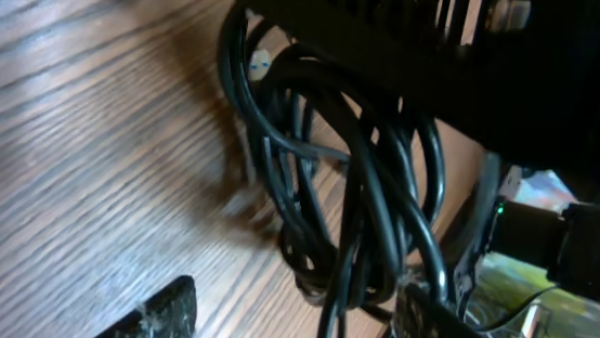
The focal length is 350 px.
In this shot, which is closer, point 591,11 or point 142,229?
point 591,11

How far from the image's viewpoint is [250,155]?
0.16 m

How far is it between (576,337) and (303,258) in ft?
5.22

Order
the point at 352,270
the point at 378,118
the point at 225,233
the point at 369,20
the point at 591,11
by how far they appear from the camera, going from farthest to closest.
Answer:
the point at 225,233, the point at 352,270, the point at 378,118, the point at 369,20, the point at 591,11

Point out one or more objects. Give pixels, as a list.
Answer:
- cables [359, 193]

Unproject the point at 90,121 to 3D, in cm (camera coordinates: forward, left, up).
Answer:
(11.8, 7.0, 1.6)

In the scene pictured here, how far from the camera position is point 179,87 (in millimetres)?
137

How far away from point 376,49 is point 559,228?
0.35 metres

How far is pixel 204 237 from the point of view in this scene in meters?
0.16

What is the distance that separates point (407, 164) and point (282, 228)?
0.10m

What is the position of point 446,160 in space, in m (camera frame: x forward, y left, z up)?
(0.341, -0.143, 0.008)

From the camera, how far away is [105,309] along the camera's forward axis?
13.6 centimetres

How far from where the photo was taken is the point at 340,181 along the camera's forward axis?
0.741 feet

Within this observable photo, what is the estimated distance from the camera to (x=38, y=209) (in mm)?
112

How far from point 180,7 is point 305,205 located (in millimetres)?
102

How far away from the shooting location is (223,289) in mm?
176

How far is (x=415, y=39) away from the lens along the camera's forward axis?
0.07 metres

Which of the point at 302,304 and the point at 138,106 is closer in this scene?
the point at 138,106
